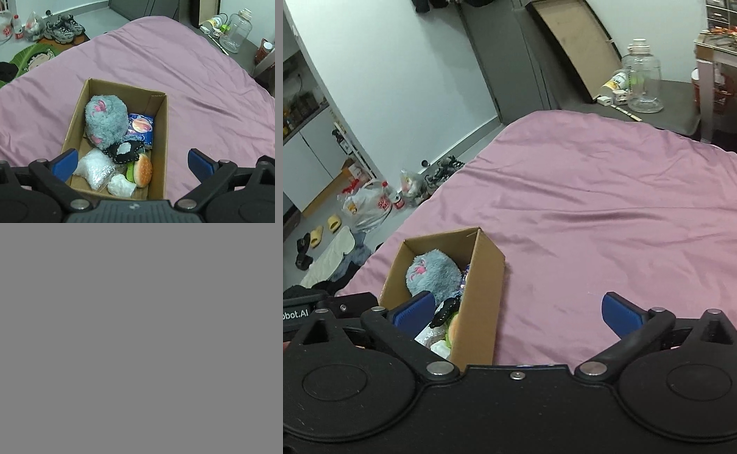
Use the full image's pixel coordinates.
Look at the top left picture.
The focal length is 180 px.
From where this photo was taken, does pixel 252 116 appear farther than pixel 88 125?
Yes

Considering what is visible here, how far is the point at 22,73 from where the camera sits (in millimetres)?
931

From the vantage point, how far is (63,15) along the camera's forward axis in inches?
45.11

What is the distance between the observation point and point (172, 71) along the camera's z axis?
515 mm

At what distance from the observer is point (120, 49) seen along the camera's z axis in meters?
0.525

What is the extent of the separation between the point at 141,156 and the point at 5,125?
11.76 inches

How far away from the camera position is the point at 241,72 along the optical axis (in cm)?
60.2

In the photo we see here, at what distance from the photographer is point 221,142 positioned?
40.9cm

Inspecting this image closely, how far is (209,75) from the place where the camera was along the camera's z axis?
55.4 centimetres

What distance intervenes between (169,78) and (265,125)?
0.355m

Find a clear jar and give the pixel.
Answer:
(235,32)

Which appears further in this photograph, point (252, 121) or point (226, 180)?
point (252, 121)

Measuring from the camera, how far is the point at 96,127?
1.001 ft

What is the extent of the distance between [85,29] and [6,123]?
3.560 ft

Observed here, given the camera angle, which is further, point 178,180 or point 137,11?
point 137,11

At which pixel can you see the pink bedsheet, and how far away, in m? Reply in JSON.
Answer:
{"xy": [197, 80], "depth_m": 0.523}

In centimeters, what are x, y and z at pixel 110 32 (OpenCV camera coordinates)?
(-8.8, -26.4, 56.6)

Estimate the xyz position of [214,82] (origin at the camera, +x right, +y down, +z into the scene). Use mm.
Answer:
(242, -89, 539)

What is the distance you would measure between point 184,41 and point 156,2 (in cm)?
86.8
